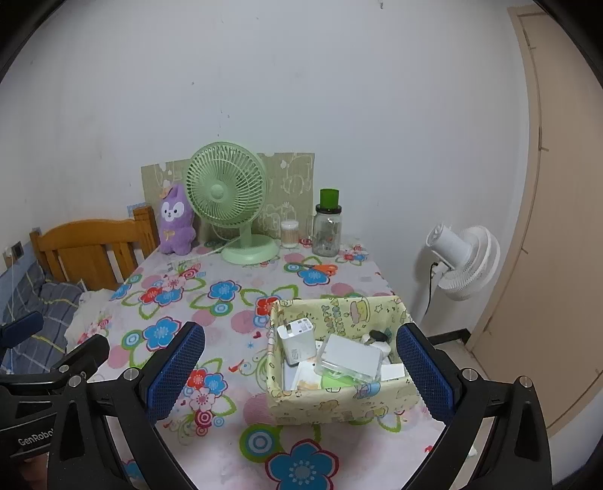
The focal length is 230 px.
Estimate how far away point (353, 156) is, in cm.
67.0
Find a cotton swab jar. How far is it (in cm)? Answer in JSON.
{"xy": [290, 233], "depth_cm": 69.0}
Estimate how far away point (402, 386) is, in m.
0.20
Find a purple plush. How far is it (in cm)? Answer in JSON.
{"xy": [175, 220], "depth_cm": 62.0}
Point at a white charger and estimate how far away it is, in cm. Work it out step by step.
Position in the image: (297, 344)
Opposite edges: (282, 346), (314, 337)
Apparent size = sqrt((314 - 282)^2 + (346 - 337)^2) = 33 px
Physical size: about 4.4 cm
Depth = focal length * physical size / apparent size = 230 * 4.4 / 33 = 30.7 cm
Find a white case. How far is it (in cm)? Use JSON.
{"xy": [352, 357], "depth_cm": 27.4}
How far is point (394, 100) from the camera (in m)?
0.58
